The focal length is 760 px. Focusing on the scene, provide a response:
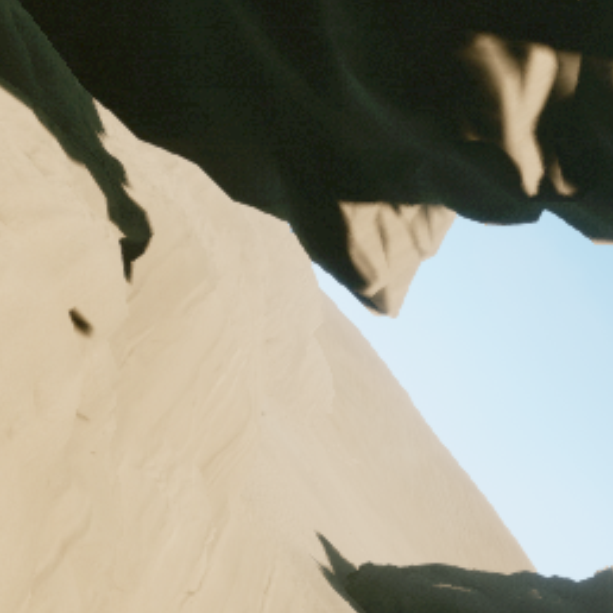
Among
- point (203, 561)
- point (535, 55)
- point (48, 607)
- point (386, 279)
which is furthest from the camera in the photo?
point (203, 561)

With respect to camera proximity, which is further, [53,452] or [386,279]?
[386,279]

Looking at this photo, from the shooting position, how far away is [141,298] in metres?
14.6

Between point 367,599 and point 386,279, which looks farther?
point 367,599

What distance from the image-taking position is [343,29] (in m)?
9.94

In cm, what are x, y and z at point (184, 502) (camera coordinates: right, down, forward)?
(-259, 423, 1629)

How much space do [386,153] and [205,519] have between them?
9517 millimetres

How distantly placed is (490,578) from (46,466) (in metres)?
47.5

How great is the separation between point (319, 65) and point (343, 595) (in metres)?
33.4

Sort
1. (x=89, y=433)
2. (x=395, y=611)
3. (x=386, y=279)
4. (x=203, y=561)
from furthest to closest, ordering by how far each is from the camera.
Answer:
(x=395, y=611) → (x=203, y=561) → (x=386, y=279) → (x=89, y=433)

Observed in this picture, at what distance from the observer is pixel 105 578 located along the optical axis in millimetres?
9967

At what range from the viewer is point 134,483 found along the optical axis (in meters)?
14.3

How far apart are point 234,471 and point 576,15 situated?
18.5m

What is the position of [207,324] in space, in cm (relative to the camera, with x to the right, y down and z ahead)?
(-237, 48, 1880)

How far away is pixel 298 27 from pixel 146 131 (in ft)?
15.1

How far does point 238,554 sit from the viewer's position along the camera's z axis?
73.4 ft

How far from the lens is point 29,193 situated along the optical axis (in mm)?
8420

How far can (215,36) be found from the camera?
11.1 meters

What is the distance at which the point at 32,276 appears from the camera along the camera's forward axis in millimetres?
7737

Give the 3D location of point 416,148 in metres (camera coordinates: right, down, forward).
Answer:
(1.61, -2.25, 10.96)

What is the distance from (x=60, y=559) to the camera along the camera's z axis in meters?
8.81

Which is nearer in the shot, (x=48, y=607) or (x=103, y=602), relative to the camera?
(x=48, y=607)

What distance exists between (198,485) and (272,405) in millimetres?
58814
